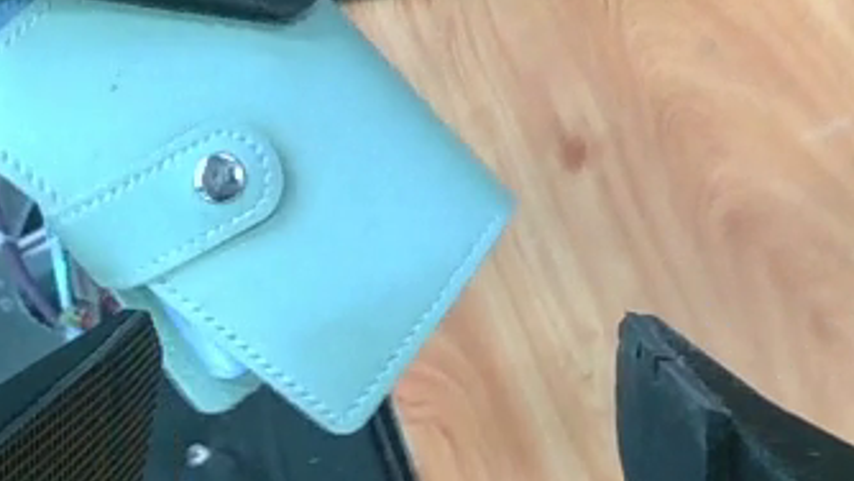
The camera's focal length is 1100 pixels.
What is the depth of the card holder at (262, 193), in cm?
22.6
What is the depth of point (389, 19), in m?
0.54
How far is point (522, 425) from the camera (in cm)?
44.6
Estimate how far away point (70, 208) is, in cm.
21.1
